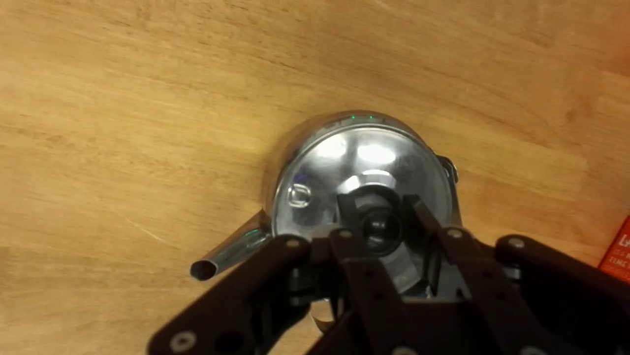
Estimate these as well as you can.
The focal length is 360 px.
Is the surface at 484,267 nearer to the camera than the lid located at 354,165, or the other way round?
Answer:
the surface at 484,267
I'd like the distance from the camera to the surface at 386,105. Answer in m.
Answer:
roughly 0.274 metres
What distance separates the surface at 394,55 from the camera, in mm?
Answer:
roughly 269 millimetres
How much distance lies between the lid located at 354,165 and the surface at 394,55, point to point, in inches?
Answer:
roughly 5.3 inches
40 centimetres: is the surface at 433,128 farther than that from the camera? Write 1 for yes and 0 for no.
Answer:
0
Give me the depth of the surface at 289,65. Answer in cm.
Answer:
roughly 25.3 centimetres
